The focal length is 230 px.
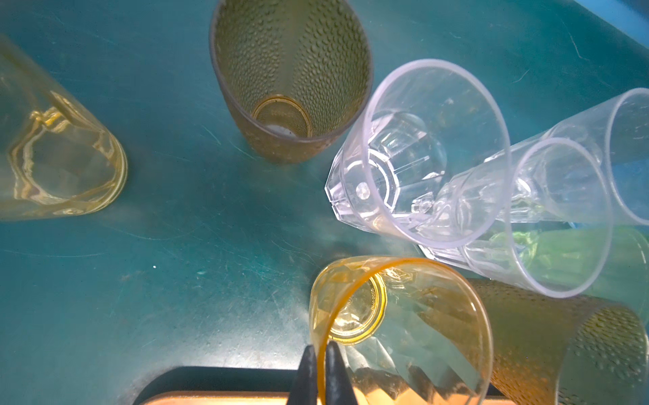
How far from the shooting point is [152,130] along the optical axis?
155mm

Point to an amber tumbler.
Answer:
(404, 332)

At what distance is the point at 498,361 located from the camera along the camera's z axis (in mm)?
137

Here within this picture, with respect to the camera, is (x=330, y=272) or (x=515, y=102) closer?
(x=330, y=272)

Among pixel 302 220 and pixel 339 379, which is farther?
pixel 302 220

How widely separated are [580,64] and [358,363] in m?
0.392

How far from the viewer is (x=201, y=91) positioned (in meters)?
0.163

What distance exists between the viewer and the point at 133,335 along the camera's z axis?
0.487 feet

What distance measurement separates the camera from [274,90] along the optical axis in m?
0.165

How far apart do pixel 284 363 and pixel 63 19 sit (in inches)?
10.25

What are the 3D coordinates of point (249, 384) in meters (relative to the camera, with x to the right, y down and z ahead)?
(-0.051, 0.110, 0.165)

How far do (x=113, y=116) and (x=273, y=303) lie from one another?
160 millimetres

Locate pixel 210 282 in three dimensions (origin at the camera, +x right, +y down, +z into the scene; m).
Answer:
(-0.078, 0.039, 0.161)

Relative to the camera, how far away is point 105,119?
14.8 cm

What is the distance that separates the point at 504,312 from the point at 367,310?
0.278ft

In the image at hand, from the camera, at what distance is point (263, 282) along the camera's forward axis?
170mm

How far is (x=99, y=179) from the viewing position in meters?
0.125
